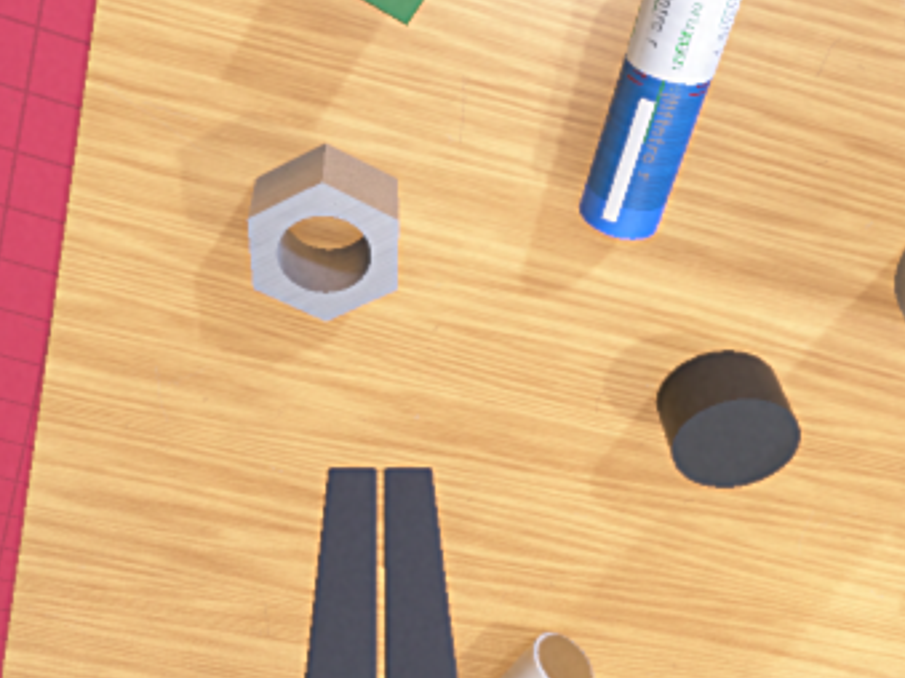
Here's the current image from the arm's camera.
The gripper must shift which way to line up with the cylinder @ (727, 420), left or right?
Going by the photo, right.
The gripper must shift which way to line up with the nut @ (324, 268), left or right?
Going by the photo, left.
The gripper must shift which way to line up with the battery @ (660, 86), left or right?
Going by the photo, right.
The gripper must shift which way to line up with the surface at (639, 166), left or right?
Going by the photo, right.
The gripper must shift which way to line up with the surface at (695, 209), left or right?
Going by the photo, right.
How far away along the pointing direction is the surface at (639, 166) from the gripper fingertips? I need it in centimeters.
Roughly 12.4 cm.
